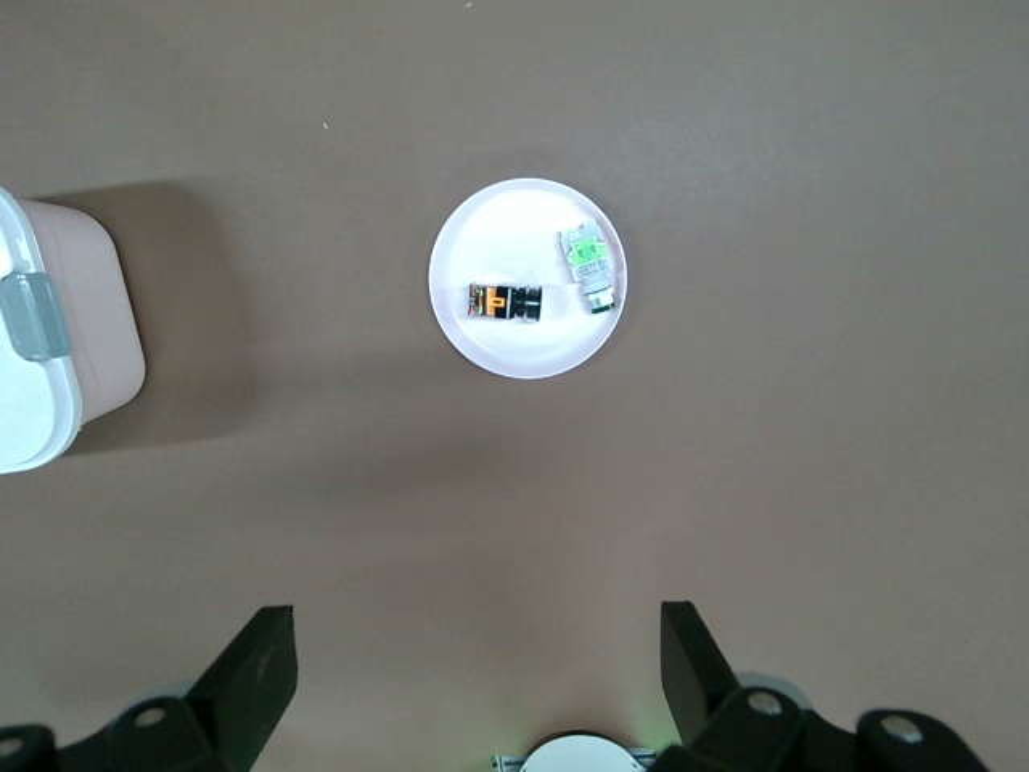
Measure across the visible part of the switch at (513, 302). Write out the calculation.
Real span: about 6.7 cm
Edge pixels: (468, 300), (540, 304)
Apparent span = sqrt((540 - 468)^2 + (304 - 300)^2) = 72 px
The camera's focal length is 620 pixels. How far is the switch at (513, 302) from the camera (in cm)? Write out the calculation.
Depth = focal length * real span / apparent span = 620 * 6.7 / 72 = 57.7 cm
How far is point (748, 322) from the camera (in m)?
0.59
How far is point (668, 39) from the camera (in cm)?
54.2
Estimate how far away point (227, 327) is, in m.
0.62
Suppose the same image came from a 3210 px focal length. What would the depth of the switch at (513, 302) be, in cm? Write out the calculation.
Depth = focal length * real span / apparent span = 3210 * 6.7 / 72 = 298.7 cm
